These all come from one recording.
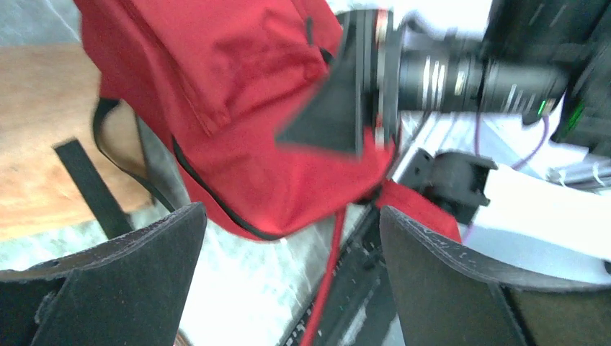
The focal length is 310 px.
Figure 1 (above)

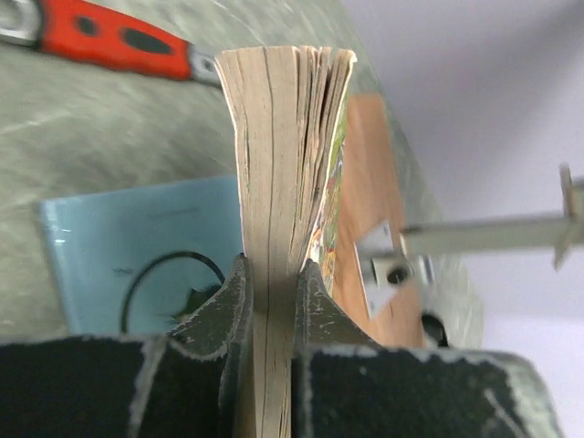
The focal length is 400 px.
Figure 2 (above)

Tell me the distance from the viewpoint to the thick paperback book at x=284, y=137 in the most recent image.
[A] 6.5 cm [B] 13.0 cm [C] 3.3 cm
[B] 13.0 cm
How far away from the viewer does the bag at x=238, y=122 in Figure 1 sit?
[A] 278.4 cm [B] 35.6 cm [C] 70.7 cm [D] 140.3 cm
[B] 35.6 cm
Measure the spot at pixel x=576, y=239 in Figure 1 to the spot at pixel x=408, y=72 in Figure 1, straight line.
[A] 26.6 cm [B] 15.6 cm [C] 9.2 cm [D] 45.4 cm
[A] 26.6 cm
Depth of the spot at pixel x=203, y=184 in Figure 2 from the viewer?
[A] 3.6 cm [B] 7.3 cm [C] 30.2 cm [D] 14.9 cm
[C] 30.2 cm
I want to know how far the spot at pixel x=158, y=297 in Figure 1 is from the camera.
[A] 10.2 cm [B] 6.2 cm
[A] 10.2 cm
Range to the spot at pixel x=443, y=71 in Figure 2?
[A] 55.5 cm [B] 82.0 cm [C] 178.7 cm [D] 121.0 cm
[A] 55.5 cm
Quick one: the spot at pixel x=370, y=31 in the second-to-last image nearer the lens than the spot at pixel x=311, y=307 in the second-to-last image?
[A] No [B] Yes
[B] Yes
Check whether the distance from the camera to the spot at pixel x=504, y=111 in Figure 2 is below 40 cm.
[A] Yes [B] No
[B] No
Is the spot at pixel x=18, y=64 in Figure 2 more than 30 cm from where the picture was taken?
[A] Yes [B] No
[B] No
